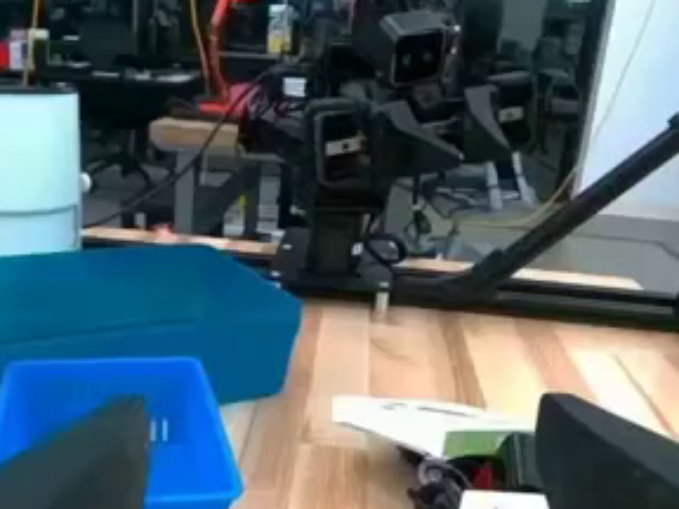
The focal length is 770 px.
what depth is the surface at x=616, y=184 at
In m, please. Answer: 0.742
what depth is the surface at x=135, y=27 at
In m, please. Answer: 4.049
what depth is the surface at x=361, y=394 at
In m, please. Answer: 0.573
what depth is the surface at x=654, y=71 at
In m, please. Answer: 4.112
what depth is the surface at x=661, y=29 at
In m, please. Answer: 4.055
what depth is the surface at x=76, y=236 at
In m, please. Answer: 0.655
